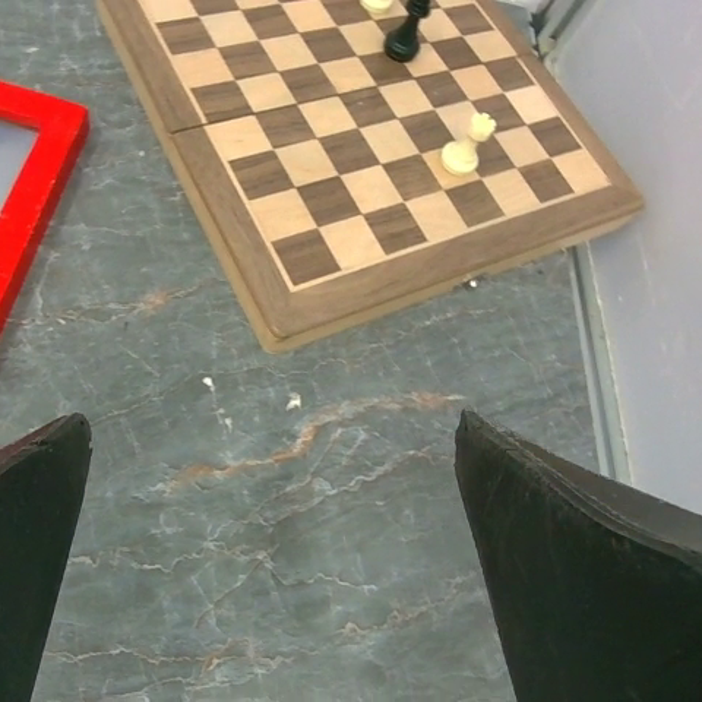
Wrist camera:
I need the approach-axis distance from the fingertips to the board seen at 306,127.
0.277 m
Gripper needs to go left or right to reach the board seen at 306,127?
Right
